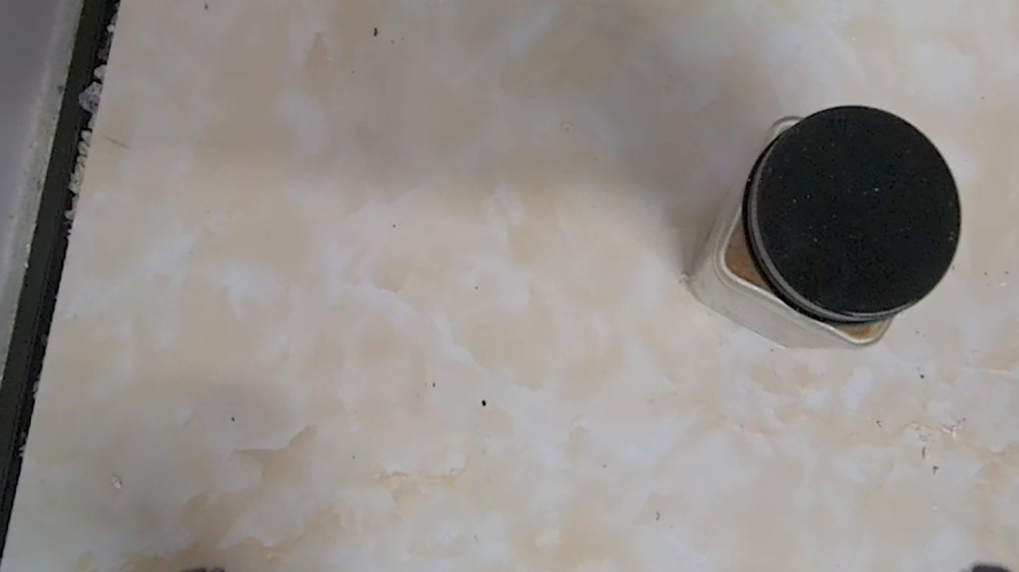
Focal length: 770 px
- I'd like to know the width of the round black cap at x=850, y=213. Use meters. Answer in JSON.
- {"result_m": 0.04}
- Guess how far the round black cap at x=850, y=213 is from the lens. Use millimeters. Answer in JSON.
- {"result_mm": 157}
